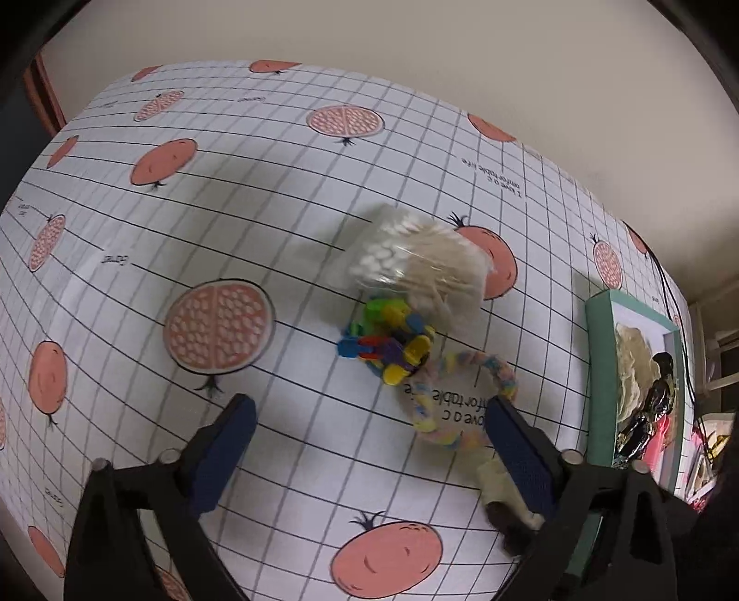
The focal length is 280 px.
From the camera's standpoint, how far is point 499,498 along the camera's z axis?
0.128m

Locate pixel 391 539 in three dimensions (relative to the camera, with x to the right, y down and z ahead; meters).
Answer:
(0.013, 0.118, 0.117)

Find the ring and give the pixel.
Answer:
[462,397]

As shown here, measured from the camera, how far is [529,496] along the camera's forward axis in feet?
0.213

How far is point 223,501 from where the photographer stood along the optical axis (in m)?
0.109

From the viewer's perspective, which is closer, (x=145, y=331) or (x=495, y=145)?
(x=145, y=331)

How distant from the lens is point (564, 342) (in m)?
0.171

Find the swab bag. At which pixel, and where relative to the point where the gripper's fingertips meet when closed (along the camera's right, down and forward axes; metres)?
[415, 259], offset (0.022, -0.061, -0.005)

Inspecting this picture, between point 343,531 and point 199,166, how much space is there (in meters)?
0.256

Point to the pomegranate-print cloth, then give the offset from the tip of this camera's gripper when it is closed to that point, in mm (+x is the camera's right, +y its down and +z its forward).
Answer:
(231, 194), offset (-91, -117, 31)

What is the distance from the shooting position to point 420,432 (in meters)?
0.135

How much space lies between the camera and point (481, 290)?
0.141 m

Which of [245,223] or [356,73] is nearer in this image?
[245,223]

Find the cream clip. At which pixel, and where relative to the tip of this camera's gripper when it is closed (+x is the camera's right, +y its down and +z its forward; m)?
[496,485], offset (0.075, 0.063, 0.002)

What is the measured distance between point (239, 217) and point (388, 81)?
0.235 metres

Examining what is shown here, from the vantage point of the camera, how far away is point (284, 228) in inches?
6.28

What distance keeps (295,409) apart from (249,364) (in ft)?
0.108

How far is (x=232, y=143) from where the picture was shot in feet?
0.575

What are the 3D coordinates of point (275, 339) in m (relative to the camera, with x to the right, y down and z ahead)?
(-0.047, 0.011, 0.140)

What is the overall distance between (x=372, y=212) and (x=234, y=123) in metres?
0.155

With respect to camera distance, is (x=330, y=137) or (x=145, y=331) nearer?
(x=145, y=331)
